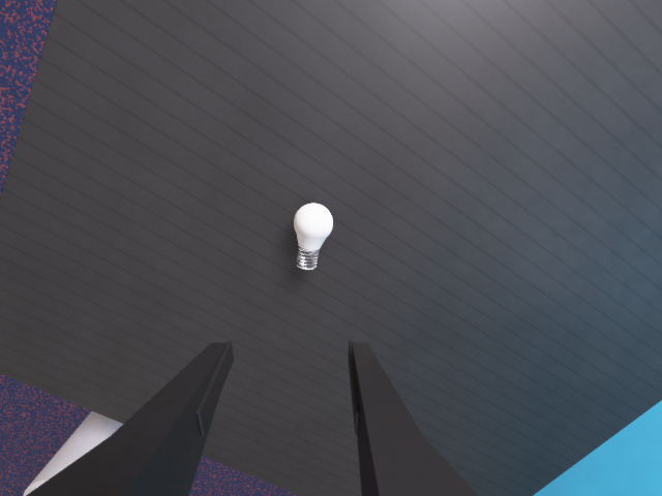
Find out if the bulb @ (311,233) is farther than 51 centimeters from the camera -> no
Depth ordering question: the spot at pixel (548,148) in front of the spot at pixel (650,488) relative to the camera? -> yes
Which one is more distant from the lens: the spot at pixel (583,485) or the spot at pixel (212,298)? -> The spot at pixel (583,485), it's more distant.
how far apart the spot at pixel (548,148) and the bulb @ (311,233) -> Around 18.6 centimeters.
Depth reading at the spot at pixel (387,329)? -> 28.4 centimeters, roughly.
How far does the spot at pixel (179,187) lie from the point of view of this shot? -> Roughly 23.6 centimeters.
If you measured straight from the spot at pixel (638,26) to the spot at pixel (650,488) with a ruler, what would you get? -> Best guess: 49.7 centimeters.
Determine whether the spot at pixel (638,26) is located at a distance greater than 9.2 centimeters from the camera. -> yes
